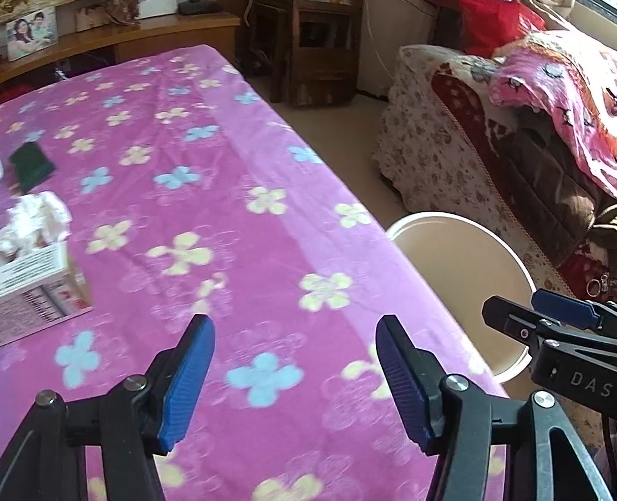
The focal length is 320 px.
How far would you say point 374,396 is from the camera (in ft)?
0.628

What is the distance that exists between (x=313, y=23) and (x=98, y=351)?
1.543m

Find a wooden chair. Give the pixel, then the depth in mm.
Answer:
(314, 18), 1128 mm

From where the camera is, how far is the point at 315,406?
18.3 cm

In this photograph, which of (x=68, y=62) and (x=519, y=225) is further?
(x=68, y=62)

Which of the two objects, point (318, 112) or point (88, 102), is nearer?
point (88, 102)

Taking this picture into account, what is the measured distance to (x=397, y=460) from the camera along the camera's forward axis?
0.164m

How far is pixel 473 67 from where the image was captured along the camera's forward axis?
2.002 feet

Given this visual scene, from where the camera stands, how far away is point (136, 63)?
0.517 m

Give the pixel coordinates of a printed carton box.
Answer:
(17, 292)

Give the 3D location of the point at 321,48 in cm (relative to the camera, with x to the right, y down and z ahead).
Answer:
(6.6, -88.5, 119.6)

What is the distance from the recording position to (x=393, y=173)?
99.8 centimetres

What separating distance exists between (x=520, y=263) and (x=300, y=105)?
127.0 centimetres

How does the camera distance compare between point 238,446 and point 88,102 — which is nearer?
point 238,446

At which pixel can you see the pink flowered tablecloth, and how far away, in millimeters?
(189, 193), 285 millimeters

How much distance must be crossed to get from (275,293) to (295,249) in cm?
4.6

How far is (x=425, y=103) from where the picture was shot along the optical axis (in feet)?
2.495

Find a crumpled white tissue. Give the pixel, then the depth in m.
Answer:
(29, 220), 0.200 m

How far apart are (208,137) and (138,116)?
130 millimetres

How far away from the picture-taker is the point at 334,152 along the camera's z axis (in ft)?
3.842

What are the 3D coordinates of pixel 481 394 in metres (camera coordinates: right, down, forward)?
(0.047, 0.039, 0.070)
